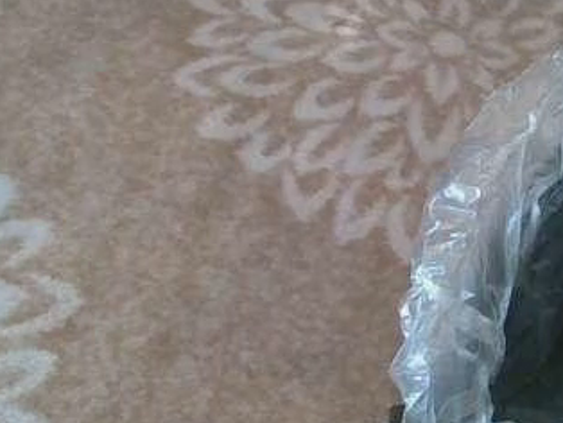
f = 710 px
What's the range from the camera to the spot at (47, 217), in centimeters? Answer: Close to 52.5cm.
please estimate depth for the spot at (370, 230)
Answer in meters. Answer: It's 0.522m away.
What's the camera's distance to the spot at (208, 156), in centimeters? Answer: The spot at (208, 156) sits about 55.4cm away.
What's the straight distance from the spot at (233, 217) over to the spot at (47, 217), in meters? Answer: 0.128m
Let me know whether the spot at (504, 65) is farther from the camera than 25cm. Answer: yes
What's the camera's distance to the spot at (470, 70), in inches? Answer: Approximately 23.9in.
